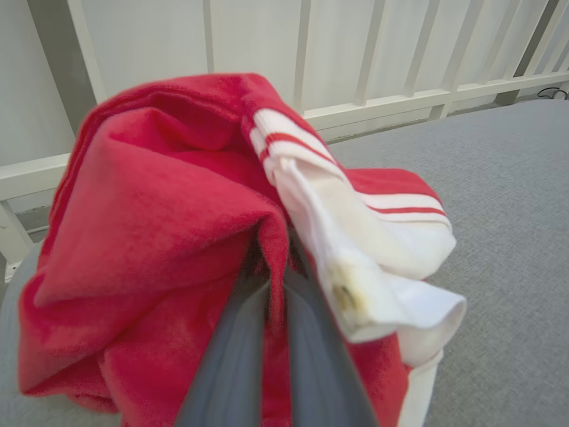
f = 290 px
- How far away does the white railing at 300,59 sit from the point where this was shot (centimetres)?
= 57.2
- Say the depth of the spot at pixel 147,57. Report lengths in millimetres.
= 629
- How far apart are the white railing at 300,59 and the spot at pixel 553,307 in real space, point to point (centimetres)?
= 55.9
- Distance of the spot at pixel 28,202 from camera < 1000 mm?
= Yes.
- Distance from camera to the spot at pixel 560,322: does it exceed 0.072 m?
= Yes.
